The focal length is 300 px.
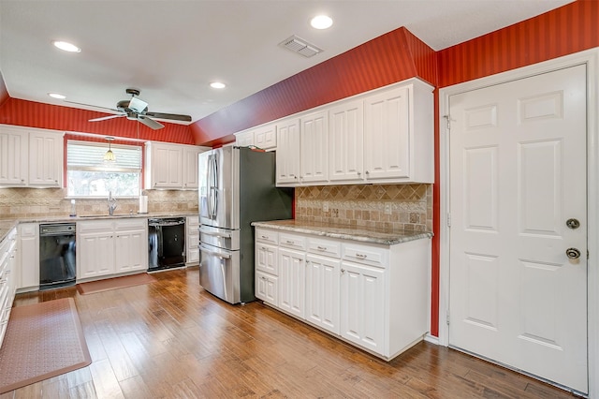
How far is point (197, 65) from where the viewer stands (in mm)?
3207

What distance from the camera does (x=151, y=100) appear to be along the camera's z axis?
14.5 ft

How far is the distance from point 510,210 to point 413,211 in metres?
0.78

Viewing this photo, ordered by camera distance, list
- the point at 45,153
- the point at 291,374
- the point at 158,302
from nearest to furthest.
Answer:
the point at 291,374 → the point at 158,302 → the point at 45,153

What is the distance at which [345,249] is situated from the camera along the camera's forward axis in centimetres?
269

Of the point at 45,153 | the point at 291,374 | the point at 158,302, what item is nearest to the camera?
the point at 291,374

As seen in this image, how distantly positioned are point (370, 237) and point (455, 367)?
1.20m

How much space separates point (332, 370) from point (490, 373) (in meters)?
1.20

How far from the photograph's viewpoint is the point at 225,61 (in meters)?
3.11

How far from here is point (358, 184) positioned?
9.89 ft

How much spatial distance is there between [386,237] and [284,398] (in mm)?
1355

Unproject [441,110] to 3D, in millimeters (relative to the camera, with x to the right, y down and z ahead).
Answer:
(1282, -800, 2732)

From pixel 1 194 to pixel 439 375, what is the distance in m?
6.00

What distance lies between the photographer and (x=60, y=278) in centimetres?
437

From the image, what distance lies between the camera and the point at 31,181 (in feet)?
14.6

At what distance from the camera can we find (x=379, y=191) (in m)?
3.17

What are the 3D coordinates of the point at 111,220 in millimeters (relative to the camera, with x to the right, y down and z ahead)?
(-3011, 338, 4848)

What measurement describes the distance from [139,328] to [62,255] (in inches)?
90.6

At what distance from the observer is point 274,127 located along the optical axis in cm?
401

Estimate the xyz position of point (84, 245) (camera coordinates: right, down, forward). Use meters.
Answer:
(-3.26, 0.70, 4.59)

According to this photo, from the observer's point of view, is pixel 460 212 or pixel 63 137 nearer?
pixel 460 212

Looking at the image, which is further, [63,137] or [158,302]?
[63,137]
